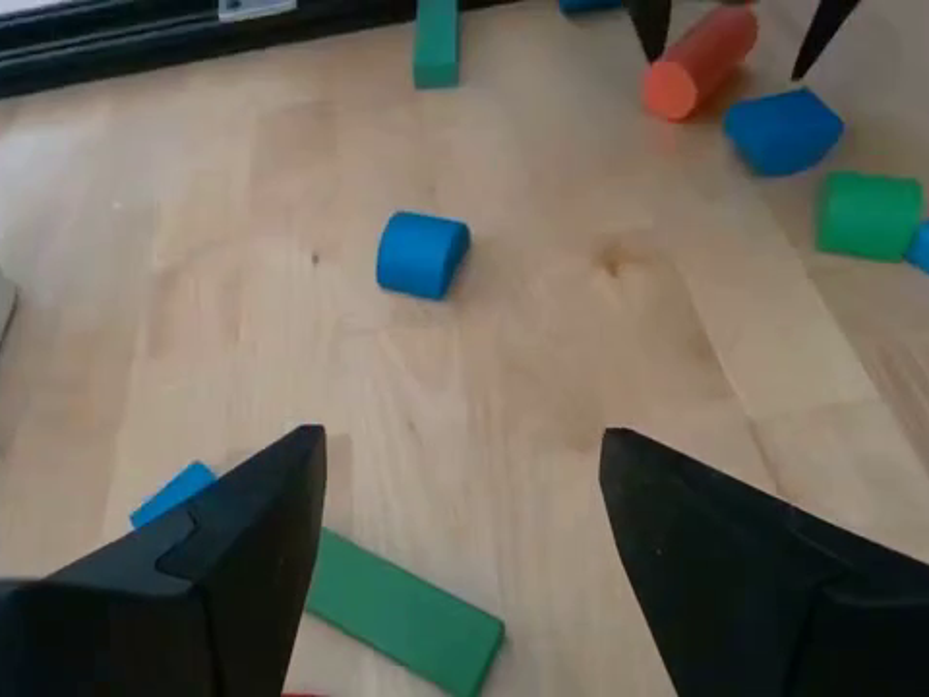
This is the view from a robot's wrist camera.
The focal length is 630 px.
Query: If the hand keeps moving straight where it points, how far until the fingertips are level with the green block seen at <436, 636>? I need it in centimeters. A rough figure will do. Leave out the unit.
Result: 5
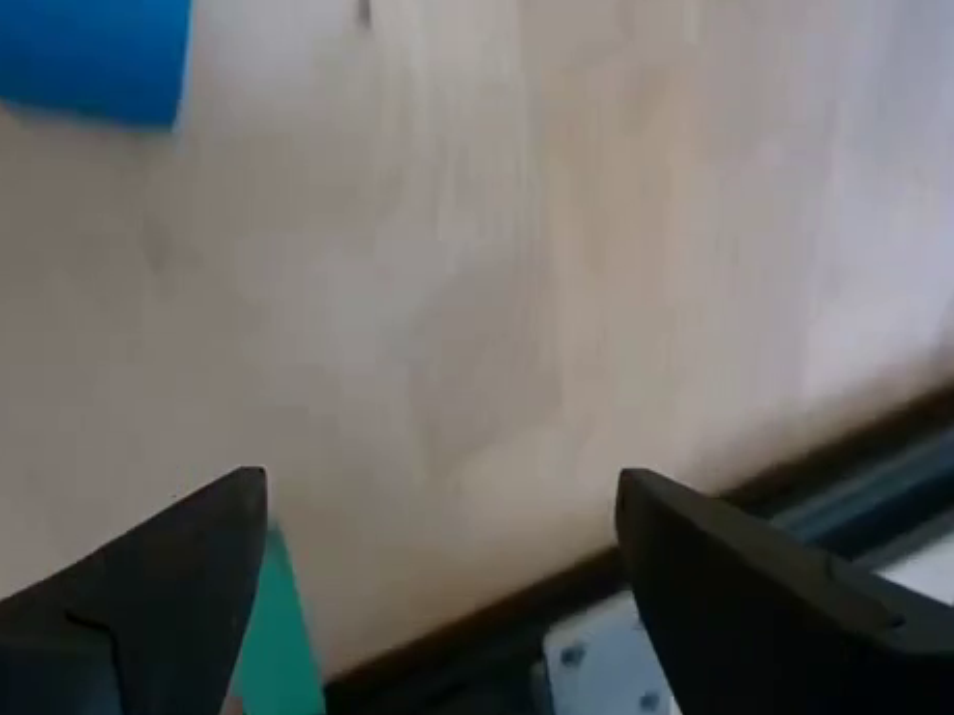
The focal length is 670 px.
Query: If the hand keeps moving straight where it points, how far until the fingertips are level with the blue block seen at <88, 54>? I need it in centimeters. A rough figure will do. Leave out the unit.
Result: 2
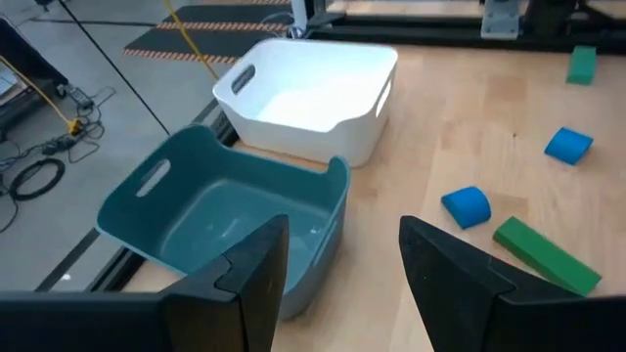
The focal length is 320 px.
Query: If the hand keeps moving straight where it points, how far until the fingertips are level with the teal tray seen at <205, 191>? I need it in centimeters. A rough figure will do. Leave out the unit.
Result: 25
